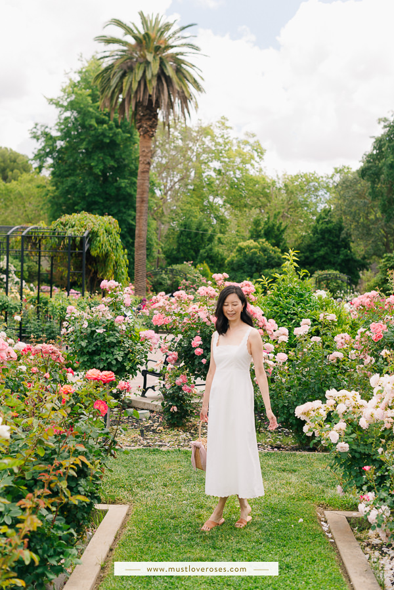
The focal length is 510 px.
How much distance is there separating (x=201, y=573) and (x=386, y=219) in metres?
23.8

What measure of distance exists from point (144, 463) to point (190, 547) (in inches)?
60.9

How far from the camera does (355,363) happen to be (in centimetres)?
484

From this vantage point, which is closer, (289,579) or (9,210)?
(289,579)

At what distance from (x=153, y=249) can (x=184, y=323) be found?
1949 centimetres

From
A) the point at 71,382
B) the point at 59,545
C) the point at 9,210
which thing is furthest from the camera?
the point at 9,210

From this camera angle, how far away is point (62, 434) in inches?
106

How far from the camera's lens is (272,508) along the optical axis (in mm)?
3572

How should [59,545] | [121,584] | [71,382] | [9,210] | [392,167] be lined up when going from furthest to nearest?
[9,210] > [392,167] > [71,382] > [121,584] > [59,545]

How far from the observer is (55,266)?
17.2 m

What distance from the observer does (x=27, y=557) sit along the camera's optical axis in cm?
177

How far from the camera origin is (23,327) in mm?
11336

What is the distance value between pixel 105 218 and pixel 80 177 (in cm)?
877

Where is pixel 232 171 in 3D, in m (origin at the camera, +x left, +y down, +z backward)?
(-2.55, -8.79, -36.38)

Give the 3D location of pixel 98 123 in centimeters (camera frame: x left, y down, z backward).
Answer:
(432, -748, -2231)

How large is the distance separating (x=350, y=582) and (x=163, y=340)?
150 inches

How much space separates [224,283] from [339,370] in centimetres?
174

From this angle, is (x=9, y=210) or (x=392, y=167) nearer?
(x=392, y=167)

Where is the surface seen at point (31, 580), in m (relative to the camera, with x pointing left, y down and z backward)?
(0.71, 1.23, -2.20)

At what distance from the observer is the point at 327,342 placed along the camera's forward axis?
5004 mm

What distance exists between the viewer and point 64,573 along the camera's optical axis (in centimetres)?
270

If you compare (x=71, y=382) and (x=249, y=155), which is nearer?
(x=71, y=382)

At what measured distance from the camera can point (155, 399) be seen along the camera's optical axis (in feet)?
21.8
